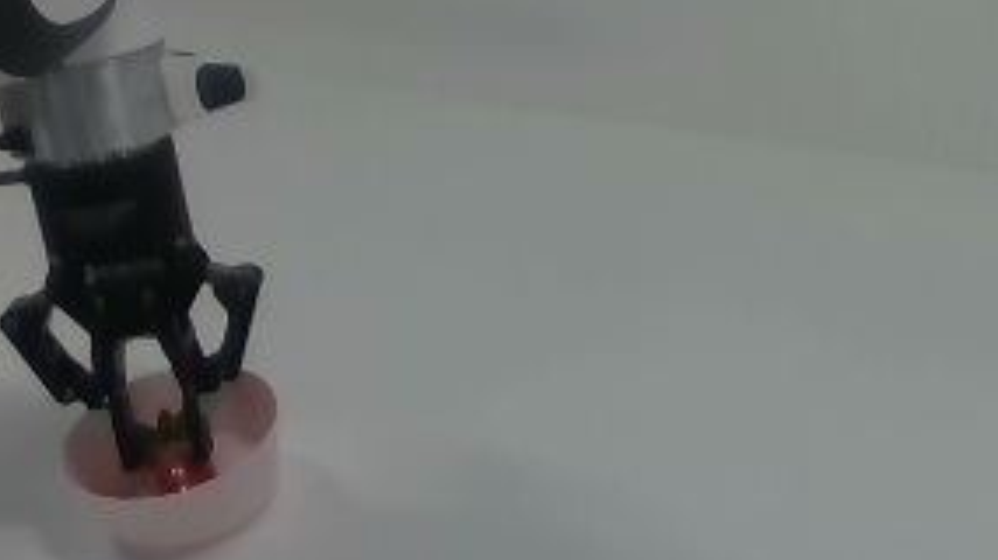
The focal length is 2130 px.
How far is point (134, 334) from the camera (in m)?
1.12
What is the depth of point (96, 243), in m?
1.08
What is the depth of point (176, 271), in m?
1.12
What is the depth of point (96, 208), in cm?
107.8
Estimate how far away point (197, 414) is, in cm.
114.4
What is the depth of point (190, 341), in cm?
113.9
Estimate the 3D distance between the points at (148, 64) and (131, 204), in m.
0.07
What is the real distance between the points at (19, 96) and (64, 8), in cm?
9.2
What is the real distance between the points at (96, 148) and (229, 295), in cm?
10.9
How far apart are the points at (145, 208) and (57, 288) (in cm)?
7.3
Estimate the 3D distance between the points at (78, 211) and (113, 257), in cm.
2.9
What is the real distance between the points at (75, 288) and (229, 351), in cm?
8.6
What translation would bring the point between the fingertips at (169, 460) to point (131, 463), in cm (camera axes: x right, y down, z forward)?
-1.8, 0.1, -1.2
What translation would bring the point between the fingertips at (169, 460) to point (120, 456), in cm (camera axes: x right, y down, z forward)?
-2.4, -0.3, -1.0
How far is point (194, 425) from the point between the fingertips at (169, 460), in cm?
3.1
